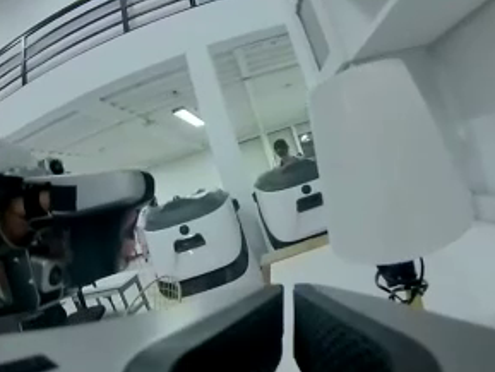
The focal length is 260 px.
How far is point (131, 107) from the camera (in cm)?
324.6
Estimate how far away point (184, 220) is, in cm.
126.9
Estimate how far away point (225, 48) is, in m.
2.429
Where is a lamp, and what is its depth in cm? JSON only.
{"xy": [389, 162], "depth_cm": 20.5}
